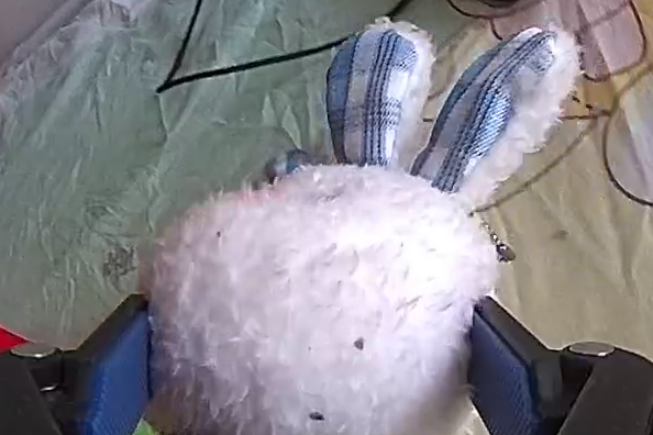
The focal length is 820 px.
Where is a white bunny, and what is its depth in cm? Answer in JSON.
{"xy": [310, 303], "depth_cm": 11.8}
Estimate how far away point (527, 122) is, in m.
0.14
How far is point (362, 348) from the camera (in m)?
0.12
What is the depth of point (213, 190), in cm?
45.2
